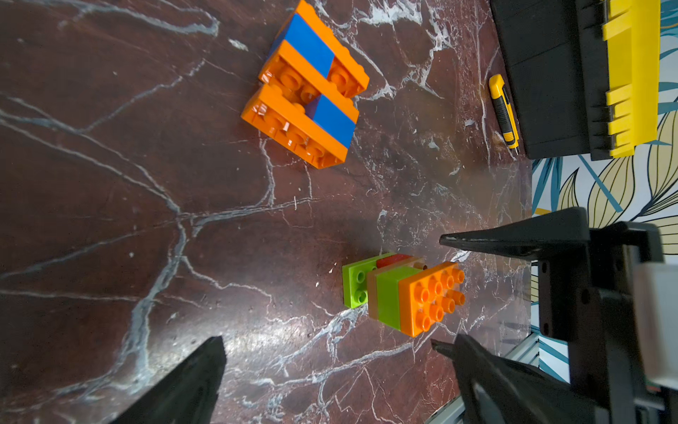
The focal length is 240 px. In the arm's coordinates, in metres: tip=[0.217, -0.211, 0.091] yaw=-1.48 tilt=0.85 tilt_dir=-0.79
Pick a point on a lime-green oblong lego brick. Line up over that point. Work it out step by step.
Lime-green oblong lego brick: at (354, 270)
Going straight down, the gripper lands at: (258, 297)
Error right in the picture ≈ 0.075 m
Error up in the picture ≈ 0.008 m
Picture right, in the arm's axes = (cos(yaw), sin(yaw)) = (cos(-1.48), sin(-1.48)) = (0.091, -0.996)
Picture up, in the arm's axes = (-sin(yaw), cos(yaw)) = (0.996, 0.091)
Move = error right × picture right + error up × picture up = 0.075 × (0.091, -0.996) + 0.008 × (0.996, 0.091) = (0.015, -0.074) m
New position = tip + move = (0.217, -0.211) + (0.015, -0.074) = (0.232, -0.285) m
Length of the move = √(0.015² + (-0.074)²) = 0.076 m
Lined up before moving (within 0.02 m)? 0.076 ≥ 0.02, so no
